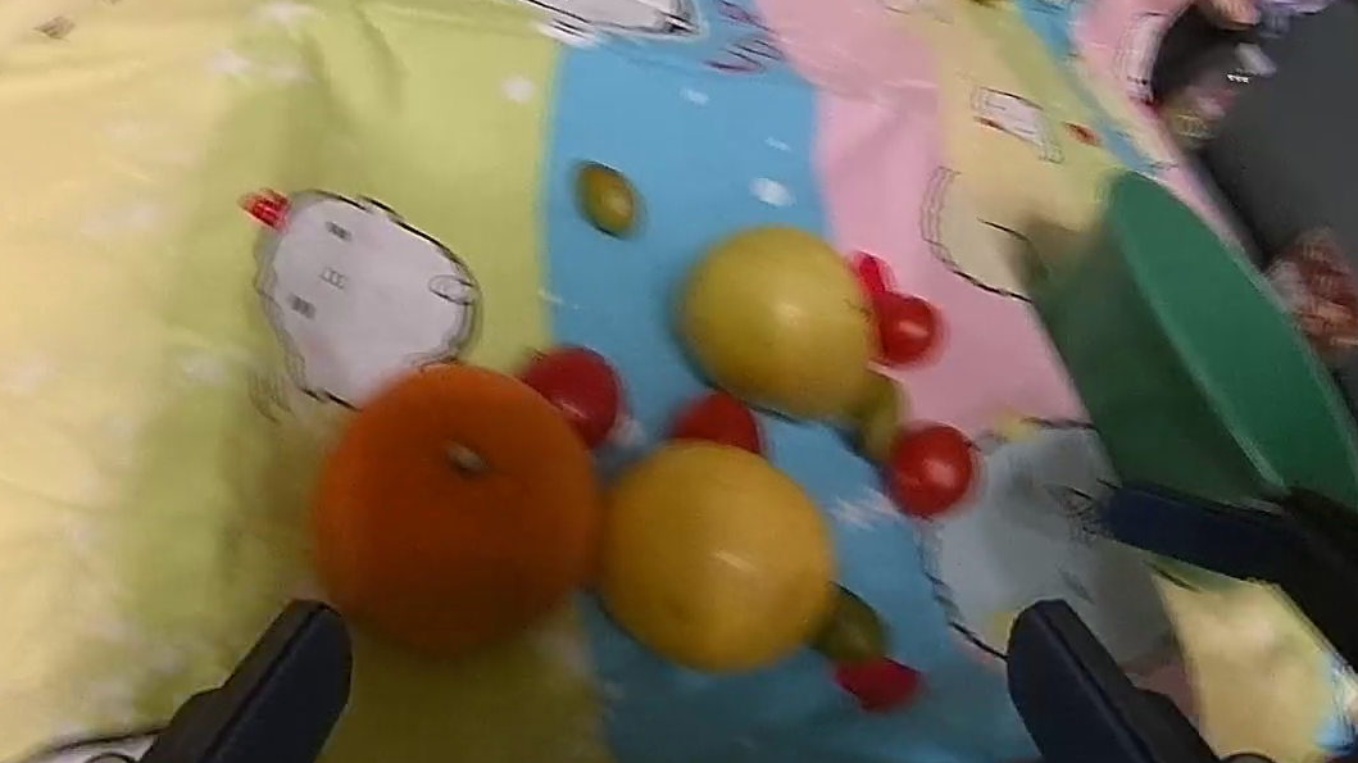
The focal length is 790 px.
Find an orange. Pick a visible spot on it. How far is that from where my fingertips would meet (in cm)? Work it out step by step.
Where the fingertips would meet: pixel (687, 589), depth ≈ 13.1 cm
Orange: pixel (457, 508), depth ≈ 14.7 cm
Ahead = object depth - fingertip depth = 14.7 - 13.1 = 1.6 cm
Right of the fingertips ≈ -4.5 cm
Down from the fingertips ≈ -1.1 cm
Total distance = √(ahead² + right² + down²) = √(1.6² + (-4.5)² + (-1.1)²) = 4.9 cm
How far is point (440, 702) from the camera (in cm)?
15.3
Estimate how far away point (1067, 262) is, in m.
0.318
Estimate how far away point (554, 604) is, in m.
0.157
